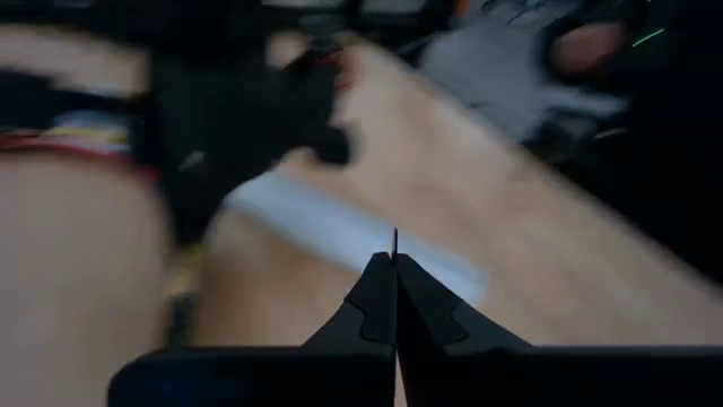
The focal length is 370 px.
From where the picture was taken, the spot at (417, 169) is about 37.3 cm away.
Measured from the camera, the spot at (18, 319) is 18.6 cm away.
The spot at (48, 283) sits 20.3 cm from the camera.
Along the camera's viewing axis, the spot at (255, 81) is 16.2 cm out.
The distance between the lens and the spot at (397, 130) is 42.6 cm.
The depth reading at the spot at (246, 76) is 16.3 cm.
